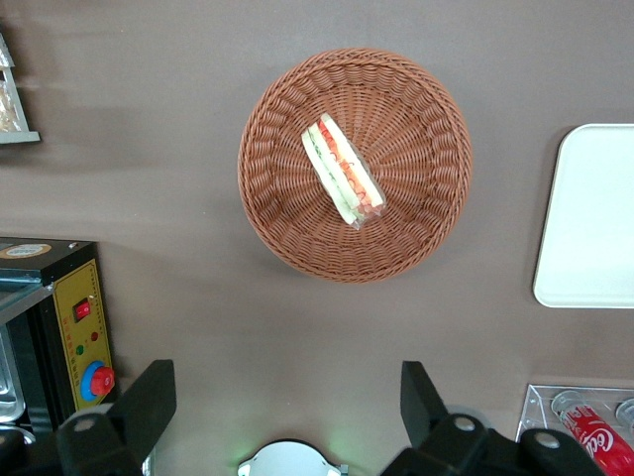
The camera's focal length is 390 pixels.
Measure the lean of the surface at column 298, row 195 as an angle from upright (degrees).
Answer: 86
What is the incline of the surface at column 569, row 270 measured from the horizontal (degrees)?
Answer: 1
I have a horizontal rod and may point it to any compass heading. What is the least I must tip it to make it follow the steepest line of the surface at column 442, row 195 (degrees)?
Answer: 63
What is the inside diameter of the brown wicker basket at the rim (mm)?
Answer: 273
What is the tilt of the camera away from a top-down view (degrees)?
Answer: 18
